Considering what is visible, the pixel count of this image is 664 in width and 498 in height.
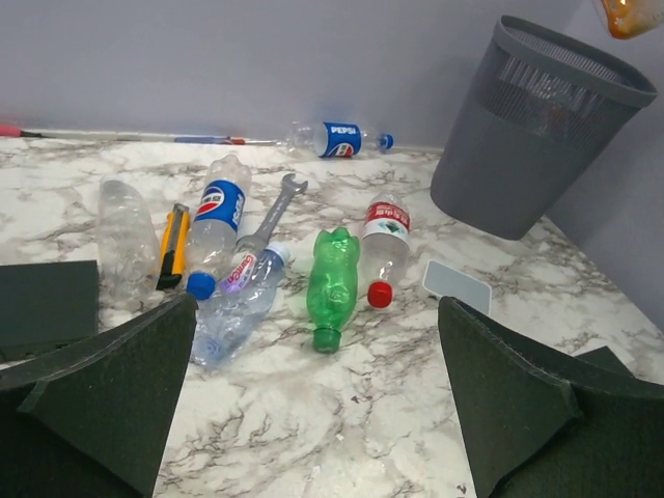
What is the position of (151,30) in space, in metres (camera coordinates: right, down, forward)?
(-0.266, -0.323, 0.582)

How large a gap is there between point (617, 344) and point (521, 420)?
27.01 inches

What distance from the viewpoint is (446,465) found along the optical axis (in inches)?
16.46

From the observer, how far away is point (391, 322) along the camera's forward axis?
1.750ft

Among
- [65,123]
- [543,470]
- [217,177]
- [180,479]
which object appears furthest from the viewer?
[65,123]

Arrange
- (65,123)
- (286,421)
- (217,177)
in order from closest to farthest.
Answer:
(286,421) < (217,177) < (65,123)

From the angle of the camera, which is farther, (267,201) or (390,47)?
(390,47)

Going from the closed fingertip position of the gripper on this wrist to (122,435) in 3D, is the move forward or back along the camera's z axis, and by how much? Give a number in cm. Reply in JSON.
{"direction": "back", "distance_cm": 5.1}

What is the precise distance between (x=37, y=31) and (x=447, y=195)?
2.179 ft

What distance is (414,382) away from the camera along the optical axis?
47.8 centimetres

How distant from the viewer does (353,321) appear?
51.7 cm

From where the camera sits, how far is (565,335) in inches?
24.06

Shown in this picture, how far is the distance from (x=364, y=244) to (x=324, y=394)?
0.222 m

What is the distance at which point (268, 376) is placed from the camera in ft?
1.421

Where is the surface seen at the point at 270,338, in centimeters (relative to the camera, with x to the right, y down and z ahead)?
(-7.5, 9.7, 46.6)

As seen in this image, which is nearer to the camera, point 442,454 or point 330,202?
point 442,454

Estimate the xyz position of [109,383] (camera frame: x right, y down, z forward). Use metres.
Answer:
(-0.052, 0.030, 0.092)

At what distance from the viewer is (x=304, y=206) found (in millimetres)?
653

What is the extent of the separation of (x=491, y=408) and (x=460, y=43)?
829 millimetres

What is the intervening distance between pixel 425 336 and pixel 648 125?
22.88 inches

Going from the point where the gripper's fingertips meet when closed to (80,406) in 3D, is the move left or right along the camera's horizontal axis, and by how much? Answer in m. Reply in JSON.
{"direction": "left", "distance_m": 0.045}

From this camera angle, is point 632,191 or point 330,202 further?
point 632,191

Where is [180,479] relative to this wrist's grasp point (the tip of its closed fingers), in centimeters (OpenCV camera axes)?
(-12.6, 17.4, 19.4)

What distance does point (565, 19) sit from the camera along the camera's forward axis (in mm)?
816

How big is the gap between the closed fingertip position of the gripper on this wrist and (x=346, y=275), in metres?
0.344

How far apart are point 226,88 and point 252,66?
57 mm

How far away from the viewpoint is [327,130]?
73.9cm
